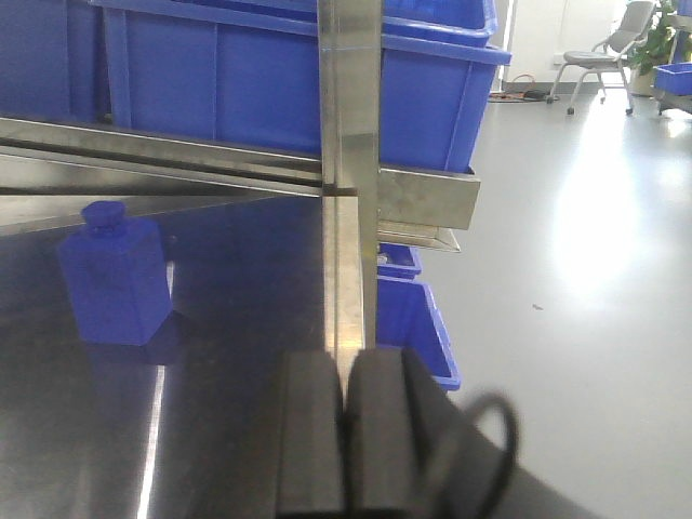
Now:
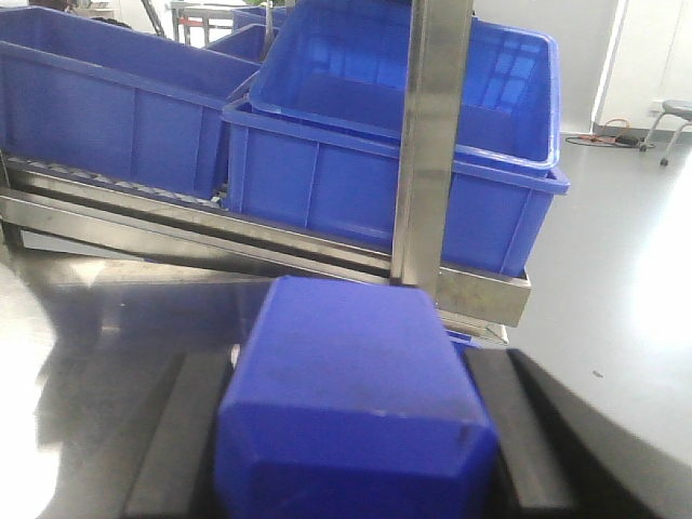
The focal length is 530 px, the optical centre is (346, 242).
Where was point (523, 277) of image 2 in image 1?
[470, 172]
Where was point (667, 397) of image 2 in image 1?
[605, 320]
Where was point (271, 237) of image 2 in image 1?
[174, 153]
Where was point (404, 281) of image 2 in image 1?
[340, 186]
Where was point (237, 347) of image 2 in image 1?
hidden
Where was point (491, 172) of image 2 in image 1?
[426, 44]
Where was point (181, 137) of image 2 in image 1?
[43, 43]
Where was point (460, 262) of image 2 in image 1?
[399, 162]
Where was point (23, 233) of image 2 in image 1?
out of view
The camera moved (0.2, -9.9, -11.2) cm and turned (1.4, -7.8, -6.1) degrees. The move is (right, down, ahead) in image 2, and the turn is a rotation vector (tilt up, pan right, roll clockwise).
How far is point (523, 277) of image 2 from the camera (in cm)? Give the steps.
In image 1: (470, 172)
Lens distortion: small
With the camera's turn undone = (470, 172) rotated by (-1.4, 7.8, 6.1) degrees = (555, 200)
Shift in y = 200 - 277 = -77 px
Pixels from centre = 200 - 242 = -42 px
Depth = (focal length × move down - pixels from centre × move ahead) / shift = (530 × (-9.9) - (-42) × (-11.2)) / (-77) = (-5247 - 470.4) / (-77) = -5717.4 / (-77) = 74.3 cm
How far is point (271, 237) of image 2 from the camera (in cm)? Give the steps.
In image 1: (174, 153)
Lens distortion: small
With the camera's turn undone = (174, 153) rotated by (-1.4, 7.8, 6.1) degrees = (260, 156)
Shift in y = 156 - 237 = -81 px
Pixels from centre = 156 - 242 = -86 px
Depth = (focal length × move down - pixels from centre × move ahead) / shift = (530 × (-9.9) - (-86) × (-11.2)) / (-81) = (-5247 - 963.2) / (-81) = -6210.2 / (-81) = 76.7 cm
